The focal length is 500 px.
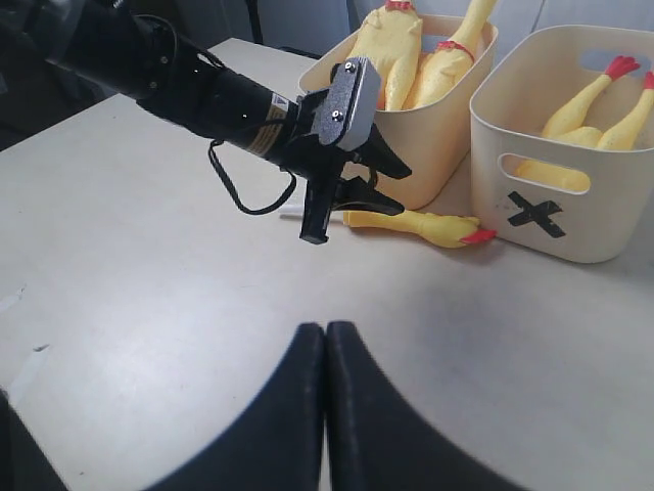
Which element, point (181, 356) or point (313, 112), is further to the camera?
point (181, 356)

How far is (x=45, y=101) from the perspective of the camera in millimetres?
1846

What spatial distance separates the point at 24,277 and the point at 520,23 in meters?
0.800

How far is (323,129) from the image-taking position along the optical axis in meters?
0.359

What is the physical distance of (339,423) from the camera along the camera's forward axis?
7.7 centimetres

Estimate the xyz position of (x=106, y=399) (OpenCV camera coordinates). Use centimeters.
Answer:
(-20.2, 16.1, 47.0)

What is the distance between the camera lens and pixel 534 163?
0.512 meters

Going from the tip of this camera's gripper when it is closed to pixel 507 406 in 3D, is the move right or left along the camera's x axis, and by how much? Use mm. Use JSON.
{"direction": "right", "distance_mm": 147}

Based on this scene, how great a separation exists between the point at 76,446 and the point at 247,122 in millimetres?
318

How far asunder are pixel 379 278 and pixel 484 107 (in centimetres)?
20.5

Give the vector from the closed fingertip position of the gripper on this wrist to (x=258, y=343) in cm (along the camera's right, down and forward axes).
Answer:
(-6.5, 8.4, 37.2)

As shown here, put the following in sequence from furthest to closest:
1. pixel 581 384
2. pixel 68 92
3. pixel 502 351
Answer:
pixel 68 92, pixel 502 351, pixel 581 384

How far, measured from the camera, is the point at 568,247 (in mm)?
494

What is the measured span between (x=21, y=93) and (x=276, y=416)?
2076 millimetres

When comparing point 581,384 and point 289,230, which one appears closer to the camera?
point 581,384

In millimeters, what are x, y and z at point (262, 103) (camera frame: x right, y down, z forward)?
(-47, -91, 378)

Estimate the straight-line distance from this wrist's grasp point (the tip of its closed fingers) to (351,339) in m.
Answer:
0.018

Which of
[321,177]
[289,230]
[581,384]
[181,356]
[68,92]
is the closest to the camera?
[321,177]

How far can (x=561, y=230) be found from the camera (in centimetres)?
48.4

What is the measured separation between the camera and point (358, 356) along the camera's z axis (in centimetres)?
9.7

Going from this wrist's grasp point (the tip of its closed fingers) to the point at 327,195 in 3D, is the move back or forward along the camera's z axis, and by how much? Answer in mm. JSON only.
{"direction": "forward", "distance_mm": 259}

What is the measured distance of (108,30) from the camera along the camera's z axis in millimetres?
306

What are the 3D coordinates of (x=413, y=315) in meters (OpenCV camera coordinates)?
(0.085, 0.088, 0.489)

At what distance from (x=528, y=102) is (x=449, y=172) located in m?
0.126

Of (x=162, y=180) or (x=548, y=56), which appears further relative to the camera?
(x=162, y=180)

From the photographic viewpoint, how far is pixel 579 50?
59.2cm

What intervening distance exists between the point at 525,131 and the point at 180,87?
17.88 inches
